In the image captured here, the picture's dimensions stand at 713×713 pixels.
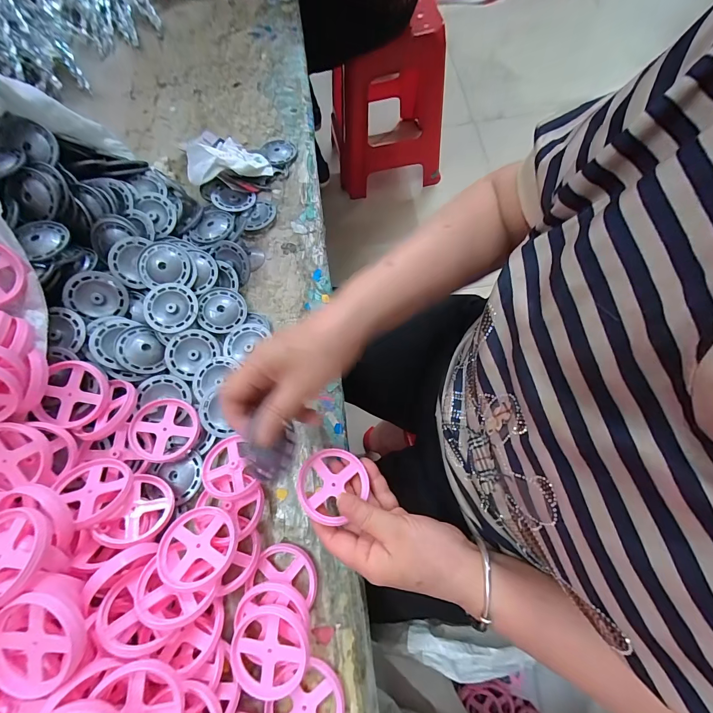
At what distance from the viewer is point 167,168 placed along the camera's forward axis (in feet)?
1.678

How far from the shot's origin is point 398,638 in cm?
37.0

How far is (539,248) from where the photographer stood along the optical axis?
230mm

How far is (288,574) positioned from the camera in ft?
1.023

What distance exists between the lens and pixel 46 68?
56.6cm

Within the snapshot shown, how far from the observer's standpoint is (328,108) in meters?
1.258

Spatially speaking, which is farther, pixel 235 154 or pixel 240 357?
pixel 235 154

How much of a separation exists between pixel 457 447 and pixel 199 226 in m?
0.415

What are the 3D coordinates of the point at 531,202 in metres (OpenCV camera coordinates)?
(0.133, -0.117, 0.257)

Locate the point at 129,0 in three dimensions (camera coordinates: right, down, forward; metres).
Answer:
(-0.439, -0.689, 0.653)

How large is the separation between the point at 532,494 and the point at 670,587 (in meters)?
0.075

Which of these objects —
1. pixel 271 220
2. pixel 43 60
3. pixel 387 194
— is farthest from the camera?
pixel 387 194

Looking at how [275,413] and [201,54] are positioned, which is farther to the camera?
[201,54]

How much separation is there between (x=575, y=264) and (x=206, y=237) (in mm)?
411

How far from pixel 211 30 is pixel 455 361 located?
784mm

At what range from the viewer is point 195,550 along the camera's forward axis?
0.957 ft

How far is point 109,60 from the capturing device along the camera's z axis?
62.6 cm

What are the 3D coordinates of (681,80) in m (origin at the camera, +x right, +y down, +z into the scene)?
(0.161, -0.137, 0.167)

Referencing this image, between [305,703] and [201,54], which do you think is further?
[201,54]

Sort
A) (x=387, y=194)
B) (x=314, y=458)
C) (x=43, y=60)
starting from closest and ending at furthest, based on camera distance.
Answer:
(x=314, y=458)
(x=43, y=60)
(x=387, y=194)

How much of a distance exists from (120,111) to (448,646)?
0.905 meters

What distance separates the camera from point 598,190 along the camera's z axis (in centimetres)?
20.8

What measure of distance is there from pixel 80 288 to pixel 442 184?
52.02 inches
